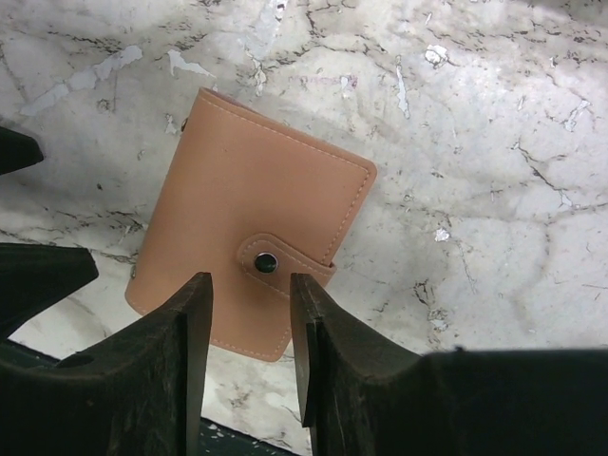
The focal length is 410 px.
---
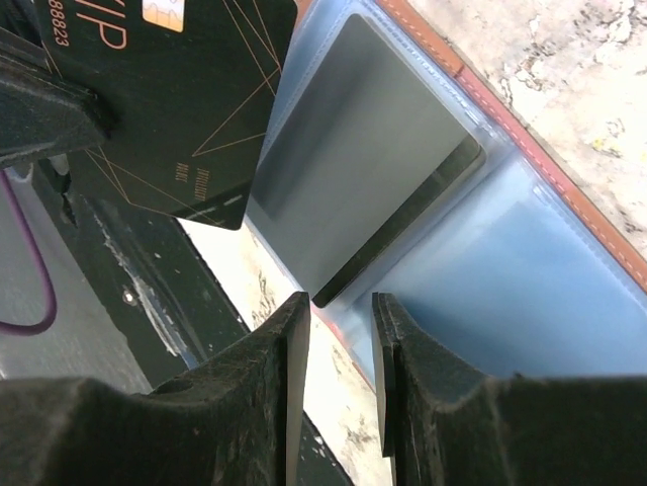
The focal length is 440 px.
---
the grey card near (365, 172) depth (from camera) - 13.6 cm
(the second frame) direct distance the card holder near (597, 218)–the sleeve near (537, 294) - 2.5 cm
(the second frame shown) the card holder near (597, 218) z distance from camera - 10.1 cm
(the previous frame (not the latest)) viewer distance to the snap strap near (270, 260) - 17.5 cm
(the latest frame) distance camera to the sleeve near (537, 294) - 11.2 cm
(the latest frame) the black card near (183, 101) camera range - 11.7 cm
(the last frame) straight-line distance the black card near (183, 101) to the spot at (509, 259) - 9.6 cm
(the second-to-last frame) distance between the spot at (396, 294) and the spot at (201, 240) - 9.3 cm
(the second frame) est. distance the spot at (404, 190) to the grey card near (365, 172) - 1.5 cm
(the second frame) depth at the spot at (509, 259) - 11.5 cm
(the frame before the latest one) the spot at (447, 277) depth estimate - 19.2 cm
